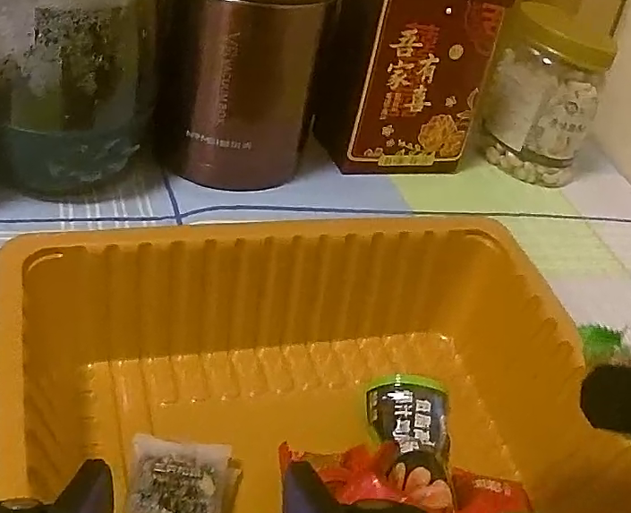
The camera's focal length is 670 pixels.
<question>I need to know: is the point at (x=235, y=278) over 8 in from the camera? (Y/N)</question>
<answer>Y</answer>
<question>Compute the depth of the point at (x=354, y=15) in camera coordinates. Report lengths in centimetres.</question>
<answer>45 cm</answer>
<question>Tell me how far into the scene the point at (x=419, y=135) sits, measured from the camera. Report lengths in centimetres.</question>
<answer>50 cm</answer>
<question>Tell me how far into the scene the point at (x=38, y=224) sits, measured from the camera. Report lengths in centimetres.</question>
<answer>39 cm</answer>
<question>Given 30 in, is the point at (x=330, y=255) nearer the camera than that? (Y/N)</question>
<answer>Y</answer>
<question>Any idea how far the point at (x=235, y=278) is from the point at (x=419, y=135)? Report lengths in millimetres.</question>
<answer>236 mm</answer>
